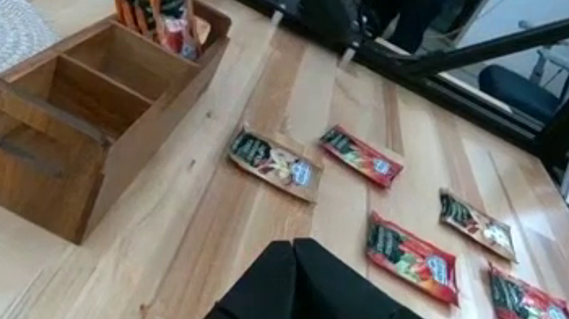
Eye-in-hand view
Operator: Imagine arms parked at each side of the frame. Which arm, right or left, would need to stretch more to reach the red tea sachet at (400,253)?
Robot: left
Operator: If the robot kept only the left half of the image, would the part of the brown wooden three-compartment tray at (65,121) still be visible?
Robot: yes
